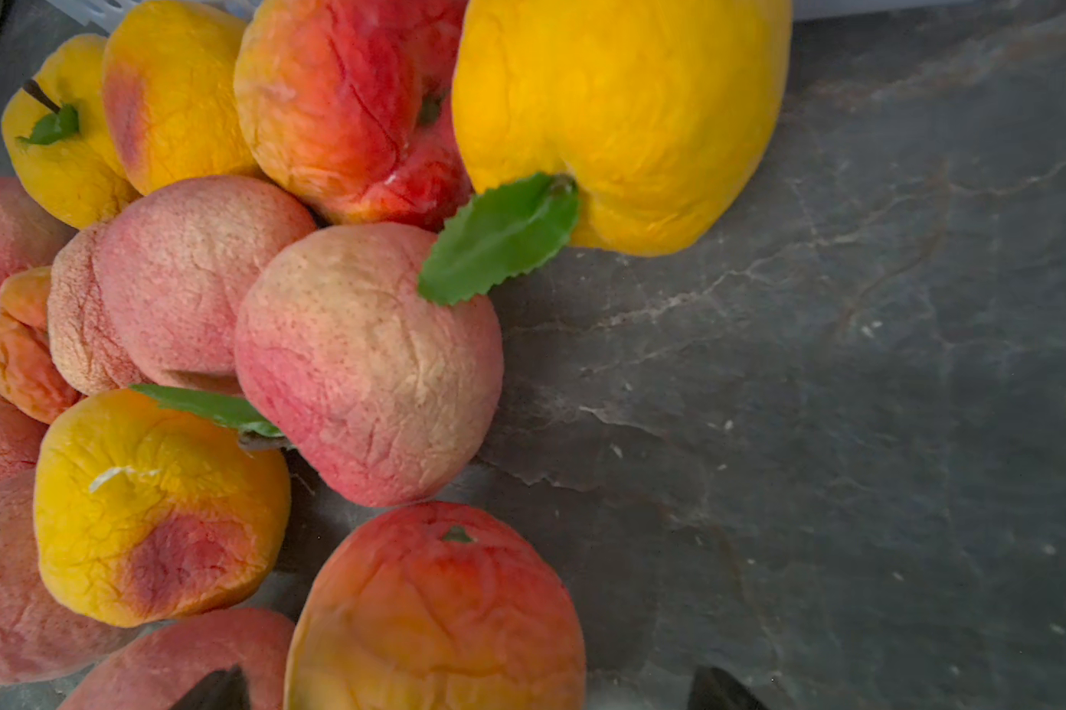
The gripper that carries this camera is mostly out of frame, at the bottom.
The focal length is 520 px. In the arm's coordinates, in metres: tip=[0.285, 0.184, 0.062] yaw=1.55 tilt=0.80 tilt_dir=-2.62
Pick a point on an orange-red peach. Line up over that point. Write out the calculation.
Orange-red peach: pixel (431, 675)
Spot straight below the gripper: (470, 693)
Error right in the image ≈ -0.003 m
Error up in the image ≈ 0.004 m
Image right, in the arm's axes = (cos(yaw), sin(yaw)) = (cos(1.55), sin(1.55)) = (0.021, 1.000)
Image up, in the arm's axes = (-sin(yaw), cos(yaw)) = (-1.000, 0.021)
Move = error right × image right + error up × image up = -0.003 × (0.021, 1.000) + 0.004 × (-1.000, 0.021) = (-0.004, -0.003) m
Target = tip + move = (0.285, 0.184) + (-0.004, -0.003) = (0.281, 0.181) m
Length of the move = √((-0.004)² + (-0.003)²) = 0.005 m
Lined up before moving (within 0.02 m)? 0.005 < 0.02, so yes
